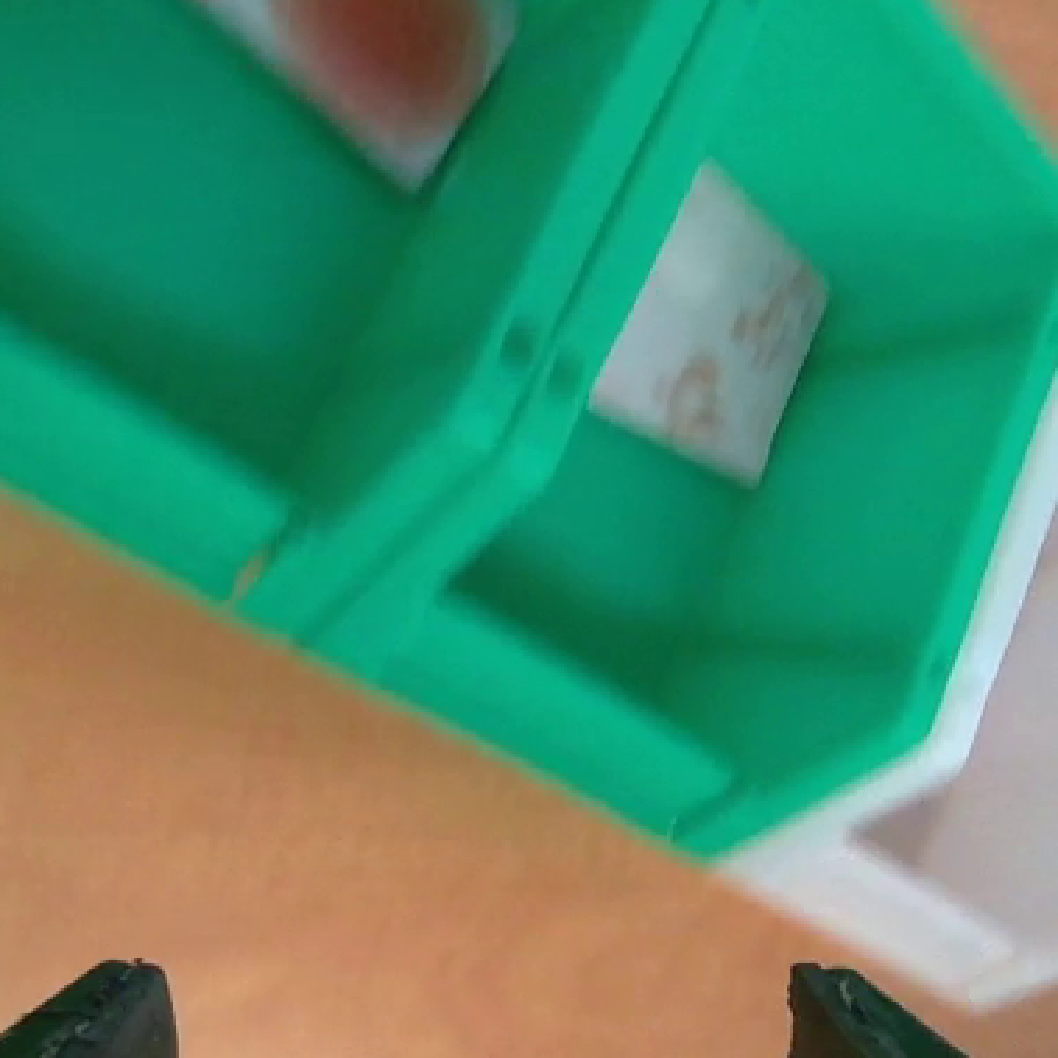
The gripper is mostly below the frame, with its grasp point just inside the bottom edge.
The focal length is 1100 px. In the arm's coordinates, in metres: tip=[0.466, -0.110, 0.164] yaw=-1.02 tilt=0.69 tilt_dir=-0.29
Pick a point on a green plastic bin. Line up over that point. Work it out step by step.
Green plastic bin: pixel (26, 213)
Spot straight below the gripper: (95, 789)
Gap right in the picture: about -0.016 m
Gap up in the picture: about 0.114 m
Picture right, in the arm's axes = (cos(yaw), sin(yaw)) = (cos(-1.02), sin(-1.02)) = (0.523, -0.852)
Picture up, in the arm's axes = (-sin(yaw), cos(yaw)) = (0.852, 0.523)
Move = gap right * picture right + gap up * picture up = -0.016 * (0.523, -0.852) + 0.114 * (0.852, 0.523) = (0.089, 0.073) m
Goal = tip + move = (0.466, -0.110) + (0.089, 0.073) = (0.555, -0.037) m
Length of the move = sqrt(0.089^2 + 0.073^2) = 0.115 m
Lined up before moving (within 0.02 m)? 0.115 >= 0.02, so no
